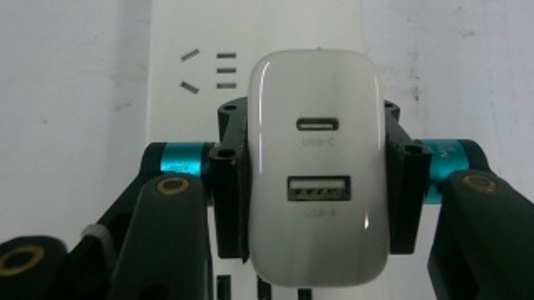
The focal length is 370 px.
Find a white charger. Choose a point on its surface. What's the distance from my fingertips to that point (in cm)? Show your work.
Where the fingertips would meet: at (304, 168), depth ≈ 11.2 cm
White charger: at (318, 166), depth ≈ 9.0 cm
Ahead = object depth - fingertip depth = 9.0 - 11.2 = -2.2 cm
Right of the fingertips ≈ 0.2 cm
Down from the fingertips ≈ -0.2 cm
Straight-line distance = √(ahead² + right² + down²) = √((-2.2)² + 0.2² + (-0.2)²) = 2.2 cm
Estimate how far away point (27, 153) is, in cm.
16.1
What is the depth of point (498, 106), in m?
0.18
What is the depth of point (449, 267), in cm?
7.4
